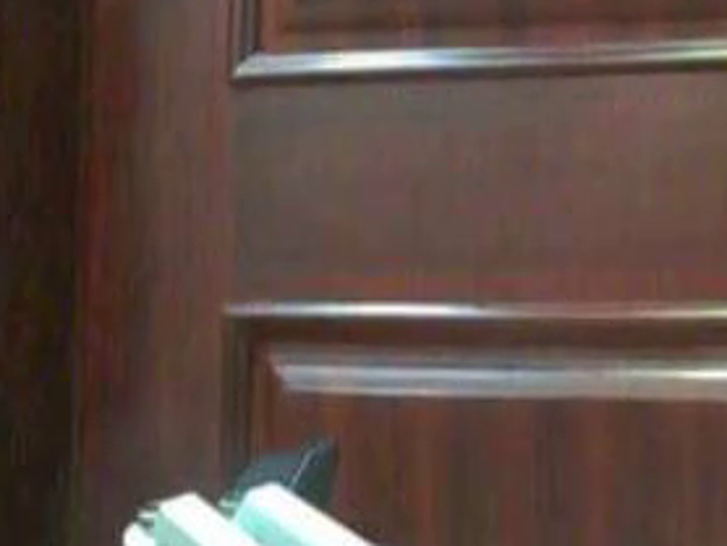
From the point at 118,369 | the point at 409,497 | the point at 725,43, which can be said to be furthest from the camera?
the point at 118,369

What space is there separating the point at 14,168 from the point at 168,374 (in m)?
0.147

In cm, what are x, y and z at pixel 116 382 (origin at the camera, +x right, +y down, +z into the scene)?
(-17.3, 5.7, 65.7)

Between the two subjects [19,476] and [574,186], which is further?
[19,476]

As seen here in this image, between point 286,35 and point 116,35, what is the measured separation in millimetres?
131

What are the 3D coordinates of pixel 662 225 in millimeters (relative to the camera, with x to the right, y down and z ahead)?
(200, -23, 543)

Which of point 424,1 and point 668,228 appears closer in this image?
point 668,228

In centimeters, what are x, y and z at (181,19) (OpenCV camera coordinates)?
(-13.0, -14.2, 64.9)

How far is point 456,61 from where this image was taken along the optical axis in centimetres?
58.7

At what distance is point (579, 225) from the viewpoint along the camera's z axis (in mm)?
560

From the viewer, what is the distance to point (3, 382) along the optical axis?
0.599 meters

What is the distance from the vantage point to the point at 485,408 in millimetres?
579

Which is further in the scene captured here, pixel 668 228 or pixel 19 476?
pixel 19 476

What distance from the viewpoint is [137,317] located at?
653mm

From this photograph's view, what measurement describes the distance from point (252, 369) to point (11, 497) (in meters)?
0.162

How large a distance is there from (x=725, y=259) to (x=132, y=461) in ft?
1.410

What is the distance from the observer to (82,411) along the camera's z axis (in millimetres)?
662

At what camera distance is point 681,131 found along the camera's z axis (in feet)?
1.770

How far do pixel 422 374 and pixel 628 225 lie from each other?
16.0 centimetres

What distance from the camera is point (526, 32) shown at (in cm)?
57.4

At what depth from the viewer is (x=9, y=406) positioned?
1.984 feet

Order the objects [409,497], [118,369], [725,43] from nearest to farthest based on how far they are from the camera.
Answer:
[725,43], [409,497], [118,369]

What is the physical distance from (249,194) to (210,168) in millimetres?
34
